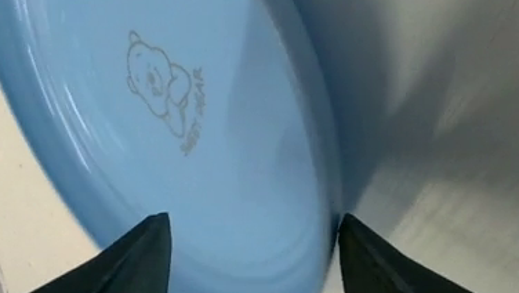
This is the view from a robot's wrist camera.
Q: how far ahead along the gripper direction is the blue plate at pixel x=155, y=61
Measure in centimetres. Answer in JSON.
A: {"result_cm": 7.6}
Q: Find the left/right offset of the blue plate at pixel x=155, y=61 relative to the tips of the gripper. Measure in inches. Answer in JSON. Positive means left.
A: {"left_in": 1.5}
